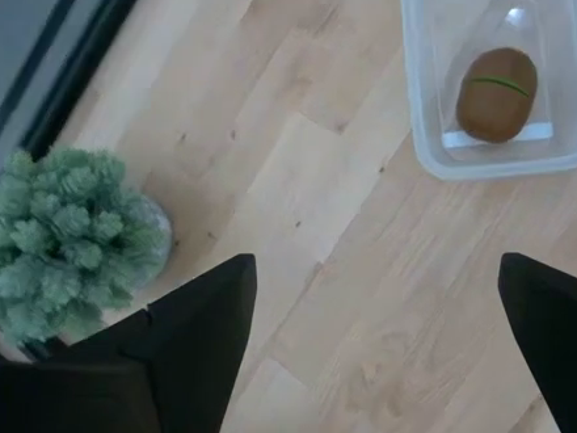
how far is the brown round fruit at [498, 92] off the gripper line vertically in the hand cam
1.1 inches up
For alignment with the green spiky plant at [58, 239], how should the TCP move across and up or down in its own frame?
7.9 inches left, 2.5 inches down
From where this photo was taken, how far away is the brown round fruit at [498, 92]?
11.2 inches
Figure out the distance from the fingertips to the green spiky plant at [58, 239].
10.3 inches
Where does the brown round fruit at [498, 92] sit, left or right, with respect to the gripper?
right
